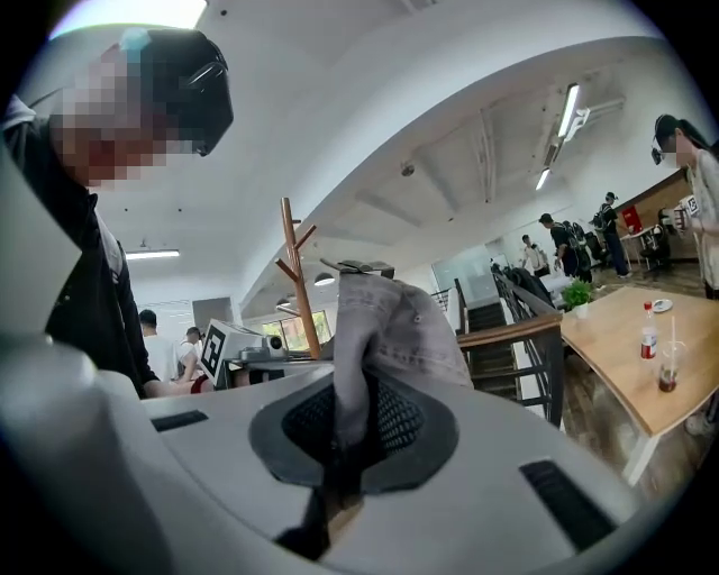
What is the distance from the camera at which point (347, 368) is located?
0.088 meters

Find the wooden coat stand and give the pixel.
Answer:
(294,271)

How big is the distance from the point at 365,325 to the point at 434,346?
0.175 feet

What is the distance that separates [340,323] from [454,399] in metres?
0.070

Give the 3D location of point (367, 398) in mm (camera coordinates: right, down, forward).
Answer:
(4, 66, 88)

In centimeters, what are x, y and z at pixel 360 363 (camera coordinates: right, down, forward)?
(0.0, 4.5, 9.2)

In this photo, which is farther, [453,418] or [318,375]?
[318,375]

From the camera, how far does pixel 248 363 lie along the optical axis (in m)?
0.169

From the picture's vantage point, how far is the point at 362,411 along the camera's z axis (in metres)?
0.084

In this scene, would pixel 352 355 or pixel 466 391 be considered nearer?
pixel 466 391

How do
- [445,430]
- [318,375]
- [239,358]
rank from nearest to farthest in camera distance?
1. [445,430]
2. [318,375]
3. [239,358]

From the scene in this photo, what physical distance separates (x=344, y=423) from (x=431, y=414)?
54 mm

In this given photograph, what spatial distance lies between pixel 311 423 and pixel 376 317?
6.8cm

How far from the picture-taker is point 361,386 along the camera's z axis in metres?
0.087

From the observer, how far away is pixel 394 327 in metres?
0.111

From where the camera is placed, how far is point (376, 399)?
8.5cm

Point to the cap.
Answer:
(387,326)

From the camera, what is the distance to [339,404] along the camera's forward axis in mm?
82

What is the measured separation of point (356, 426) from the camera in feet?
0.271
